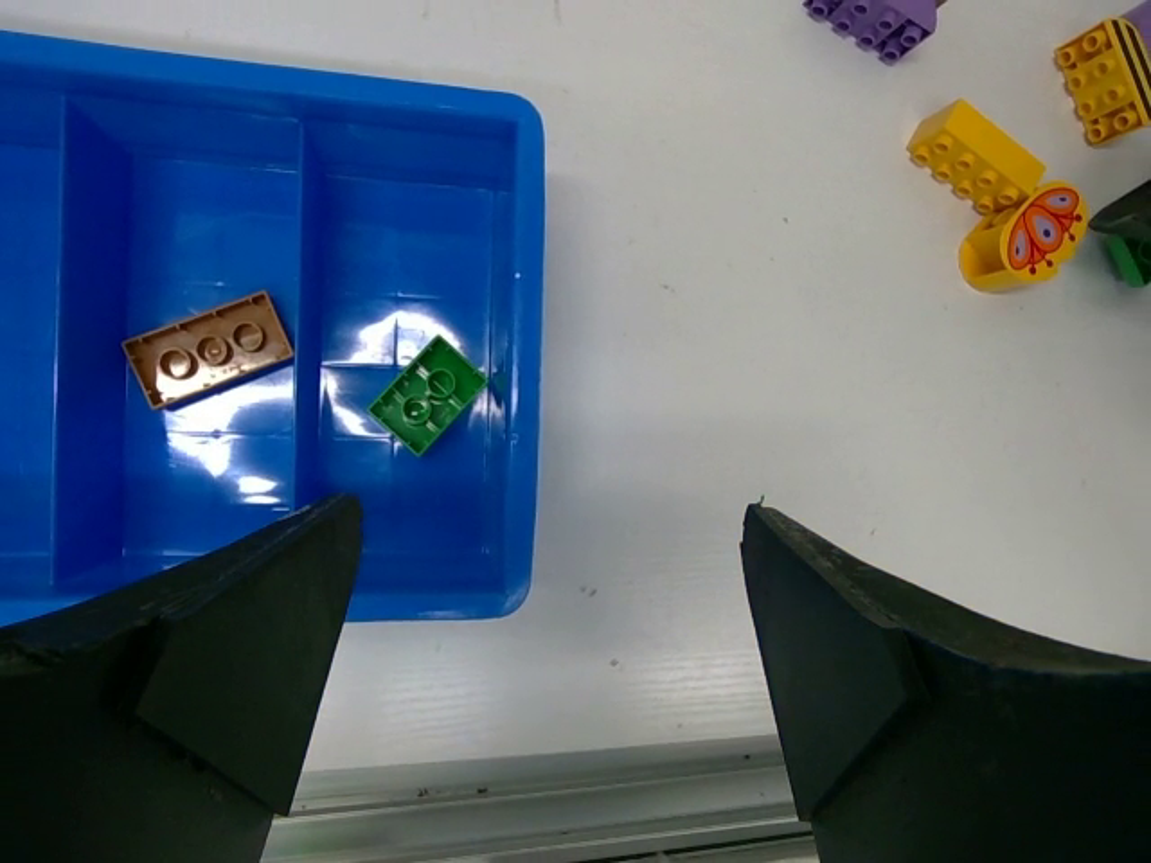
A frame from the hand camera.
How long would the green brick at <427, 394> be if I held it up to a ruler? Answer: approx. 1.9 inches
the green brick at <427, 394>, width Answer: approx. 1.2 inches
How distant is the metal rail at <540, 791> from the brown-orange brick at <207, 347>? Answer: approx. 10.5 inches
